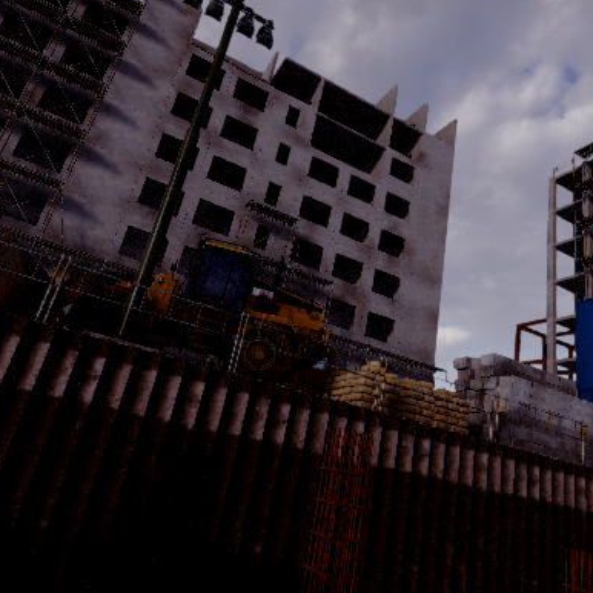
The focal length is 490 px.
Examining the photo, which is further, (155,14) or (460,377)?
(155,14)

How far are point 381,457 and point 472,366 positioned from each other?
21.4ft

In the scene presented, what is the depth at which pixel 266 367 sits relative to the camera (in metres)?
13.4

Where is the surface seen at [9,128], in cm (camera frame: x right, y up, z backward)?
(-1856, 1108, -3269)

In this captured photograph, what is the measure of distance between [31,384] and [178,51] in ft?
122

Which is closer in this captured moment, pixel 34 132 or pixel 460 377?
pixel 460 377

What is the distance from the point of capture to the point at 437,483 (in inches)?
489

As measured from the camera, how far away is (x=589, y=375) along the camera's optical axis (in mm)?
38517

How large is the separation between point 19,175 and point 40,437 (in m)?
28.4

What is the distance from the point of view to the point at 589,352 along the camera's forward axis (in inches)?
1539

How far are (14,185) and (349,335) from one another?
2590 centimetres

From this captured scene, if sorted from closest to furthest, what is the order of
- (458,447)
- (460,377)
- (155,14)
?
(458,447)
(460,377)
(155,14)

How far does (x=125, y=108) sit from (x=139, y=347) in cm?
3154

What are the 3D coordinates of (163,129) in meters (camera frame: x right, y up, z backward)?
(-9.91, 12.70, -37.16)

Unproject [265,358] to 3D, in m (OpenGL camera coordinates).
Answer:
(-0.81, -1.66, -13.61)

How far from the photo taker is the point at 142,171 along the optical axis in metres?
35.8

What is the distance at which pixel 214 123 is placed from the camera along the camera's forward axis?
128 feet

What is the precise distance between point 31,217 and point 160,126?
39.3ft

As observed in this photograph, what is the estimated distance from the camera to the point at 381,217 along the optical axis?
44372 mm

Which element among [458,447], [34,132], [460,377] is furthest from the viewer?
[34,132]

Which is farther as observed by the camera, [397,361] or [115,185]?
[397,361]

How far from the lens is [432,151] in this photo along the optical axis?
49.2 m

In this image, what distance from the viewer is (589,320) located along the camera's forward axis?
39889 mm
